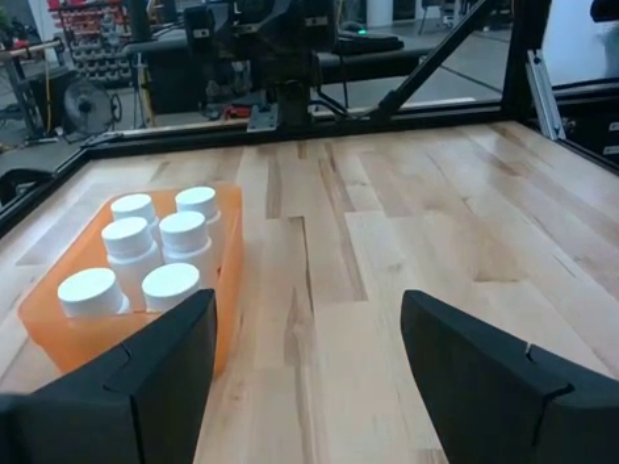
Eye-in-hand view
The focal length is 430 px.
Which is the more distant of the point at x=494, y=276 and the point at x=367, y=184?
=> point at x=367, y=184
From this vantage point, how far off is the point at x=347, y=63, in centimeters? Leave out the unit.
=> 93.0
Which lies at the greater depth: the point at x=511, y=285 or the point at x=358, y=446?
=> point at x=511, y=285
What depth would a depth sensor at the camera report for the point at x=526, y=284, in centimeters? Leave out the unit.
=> 33.6
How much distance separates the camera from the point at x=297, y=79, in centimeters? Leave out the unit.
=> 64.5
